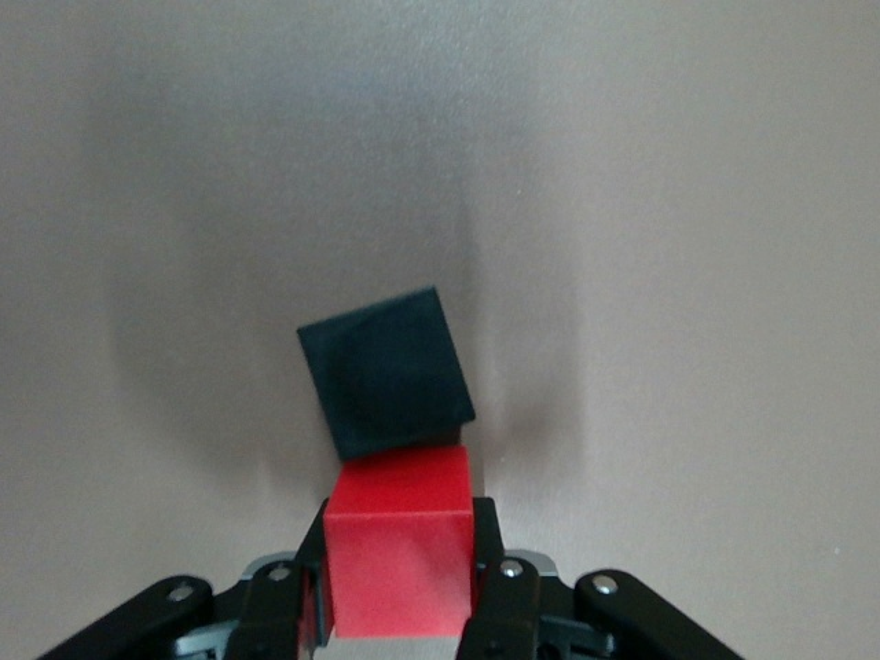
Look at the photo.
(1) the black cube located at x=385, y=371, width
Solution: 3 centimeters
(2) Measure how far the red cube located at x=402, y=558 and the black cube located at x=385, y=371 are from each other.
(1) 8 centimeters
(2) 1 centimeter
(3) 2 centimeters
(4) 4 centimeters
Solution: 4
(3) What depth would a depth sensor at the camera report for the red cube located at x=402, y=558?
(1) 3 centimeters
(2) 6 centimeters
(3) 2 centimeters
(4) 12 centimeters
Solution: 4
